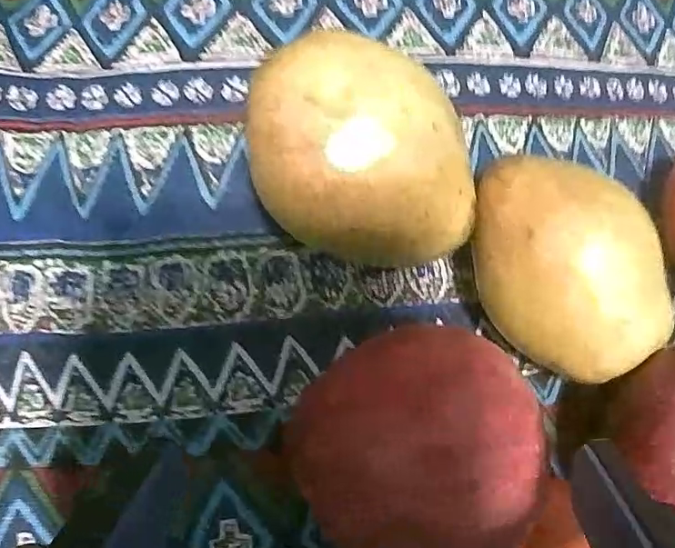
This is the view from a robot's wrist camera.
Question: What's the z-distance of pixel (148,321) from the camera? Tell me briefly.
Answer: Roughly 7.1 inches.

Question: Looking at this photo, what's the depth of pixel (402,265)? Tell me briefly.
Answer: Depth: 6.9 inches.

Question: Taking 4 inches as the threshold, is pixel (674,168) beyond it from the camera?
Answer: yes

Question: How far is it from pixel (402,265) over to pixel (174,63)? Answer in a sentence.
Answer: It comes to 4.9 inches.

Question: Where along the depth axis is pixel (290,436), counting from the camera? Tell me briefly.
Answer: About 5.5 inches from the camera.

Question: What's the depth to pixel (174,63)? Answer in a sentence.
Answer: I'd estimate 8.2 inches.

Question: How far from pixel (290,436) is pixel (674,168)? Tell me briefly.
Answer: ~7.3 inches

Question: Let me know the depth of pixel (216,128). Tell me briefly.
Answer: Close to 8.1 inches.

